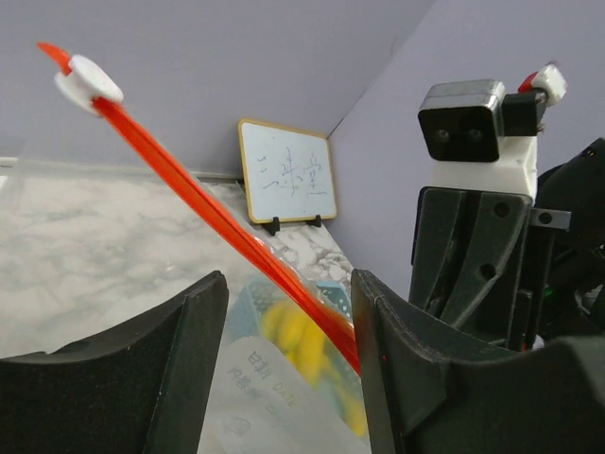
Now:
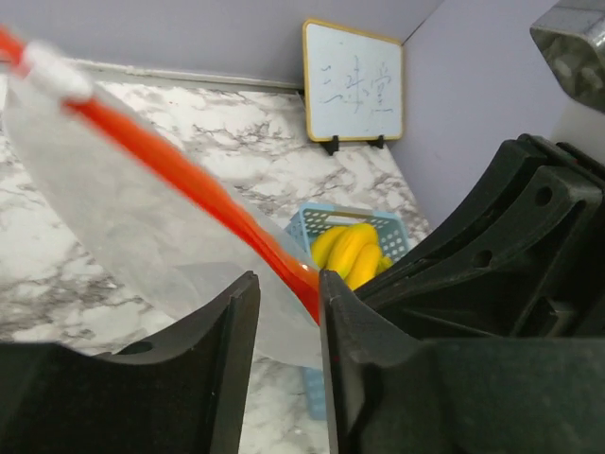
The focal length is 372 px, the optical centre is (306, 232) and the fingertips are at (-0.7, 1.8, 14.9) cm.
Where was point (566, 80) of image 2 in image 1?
[440, 145]
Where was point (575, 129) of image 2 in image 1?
[449, 179]
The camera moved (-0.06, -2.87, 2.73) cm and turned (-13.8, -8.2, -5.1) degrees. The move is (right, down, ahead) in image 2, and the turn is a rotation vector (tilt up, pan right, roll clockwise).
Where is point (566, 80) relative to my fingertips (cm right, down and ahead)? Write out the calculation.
In image 1: (440, 145)
Lens distortion: too large to triangulate
Depth by eye ≈ 14.7 cm
Right of the camera ≈ 10.5 cm
Down from the camera ≈ -6.1 cm
Offset = (right, down, depth) - fingertips = (10.5, -6.1, 14.7) - (-0.7, 1.8, 14.9) = (11.2, -7.9, -0.2) cm
Would the fingertips close on that exact spot? no
